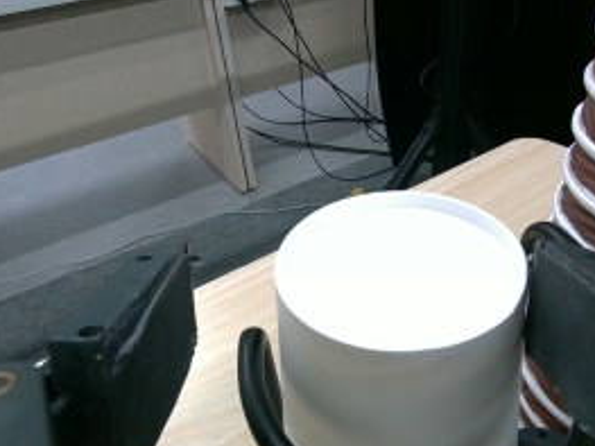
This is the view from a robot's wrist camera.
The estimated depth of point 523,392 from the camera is 191 mm.
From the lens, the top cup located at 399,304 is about 86 mm away.
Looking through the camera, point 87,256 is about 1516 mm away.
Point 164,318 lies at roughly 87 mm from the camera.
